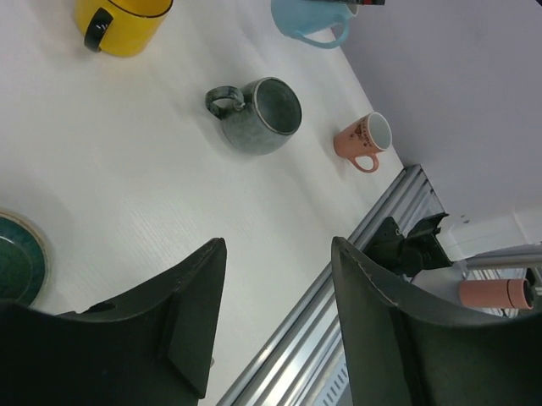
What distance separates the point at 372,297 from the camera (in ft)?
0.28

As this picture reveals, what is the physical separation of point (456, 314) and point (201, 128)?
0.43 m

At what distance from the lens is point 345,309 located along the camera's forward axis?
0.384 ft

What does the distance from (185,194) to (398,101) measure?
0.56 meters

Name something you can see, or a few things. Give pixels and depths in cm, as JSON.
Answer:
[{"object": "teal cup", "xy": [15, 258], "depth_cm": 29.1}]

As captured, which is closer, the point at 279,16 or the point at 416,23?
the point at 279,16

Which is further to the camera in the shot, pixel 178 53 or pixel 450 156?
pixel 450 156

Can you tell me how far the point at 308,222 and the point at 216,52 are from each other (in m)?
0.30

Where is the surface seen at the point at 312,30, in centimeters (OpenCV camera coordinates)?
(5.4, -24.8, 47.0)

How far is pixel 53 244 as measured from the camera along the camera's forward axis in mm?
320

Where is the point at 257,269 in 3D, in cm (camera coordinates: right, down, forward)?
(-2.5, 9.1, 45.9)

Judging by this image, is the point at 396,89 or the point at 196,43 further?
the point at 396,89

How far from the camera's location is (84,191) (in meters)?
0.35

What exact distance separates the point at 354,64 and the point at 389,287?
768mm

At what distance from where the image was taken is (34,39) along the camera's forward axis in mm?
345

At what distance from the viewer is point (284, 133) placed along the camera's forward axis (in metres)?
0.42

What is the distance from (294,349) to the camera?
0.47m

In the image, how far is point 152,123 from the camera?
0.41m
